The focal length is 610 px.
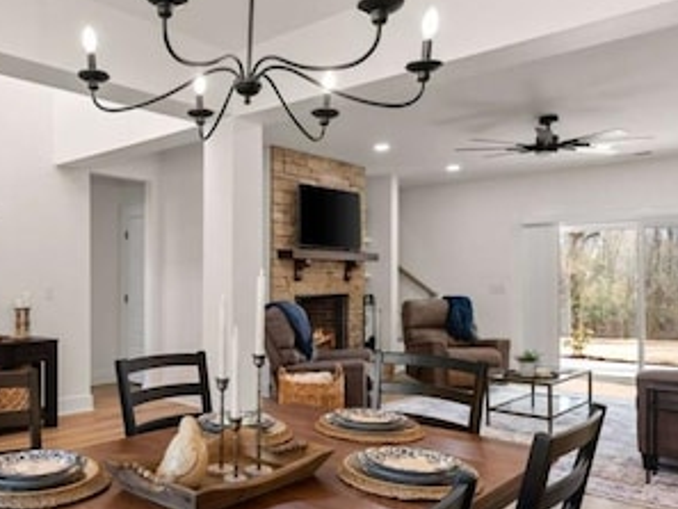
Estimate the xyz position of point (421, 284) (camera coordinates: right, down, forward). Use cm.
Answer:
(108, 47, 949)

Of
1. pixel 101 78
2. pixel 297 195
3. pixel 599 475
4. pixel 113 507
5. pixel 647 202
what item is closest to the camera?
pixel 113 507

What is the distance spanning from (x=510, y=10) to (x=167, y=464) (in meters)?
2.48

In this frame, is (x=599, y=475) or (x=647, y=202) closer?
(x=599, y=475)

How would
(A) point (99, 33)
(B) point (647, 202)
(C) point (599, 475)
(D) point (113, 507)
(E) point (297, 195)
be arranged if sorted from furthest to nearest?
(B) point (647, 202)
(E) point (297, 195)
(C) point (599, 475)
(A) point (99, 33)
(D) point (113, 507)

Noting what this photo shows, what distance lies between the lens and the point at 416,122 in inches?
229

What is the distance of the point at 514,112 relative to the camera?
5.80m

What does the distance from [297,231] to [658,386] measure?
11.6 feet

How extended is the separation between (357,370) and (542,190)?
15.3 ft

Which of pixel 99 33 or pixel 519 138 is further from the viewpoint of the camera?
pixel 519 138

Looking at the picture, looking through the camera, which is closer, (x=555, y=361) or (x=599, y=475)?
(x=599, y=475)

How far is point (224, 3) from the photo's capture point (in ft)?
10.4

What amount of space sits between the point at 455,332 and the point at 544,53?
193 inches

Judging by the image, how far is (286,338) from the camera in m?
5.18

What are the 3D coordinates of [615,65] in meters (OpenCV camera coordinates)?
(1.70, -1.21, 4.71)

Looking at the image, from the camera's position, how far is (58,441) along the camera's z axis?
13.8 ft

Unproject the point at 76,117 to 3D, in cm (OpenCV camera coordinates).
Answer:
(-221, -116, 489)

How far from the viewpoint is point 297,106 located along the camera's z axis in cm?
370

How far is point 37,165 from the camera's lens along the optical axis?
16.3 feet

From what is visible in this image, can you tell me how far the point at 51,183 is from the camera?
508 centimetres

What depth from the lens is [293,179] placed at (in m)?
6.79

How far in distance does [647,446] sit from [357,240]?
3.87 m

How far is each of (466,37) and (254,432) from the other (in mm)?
2127
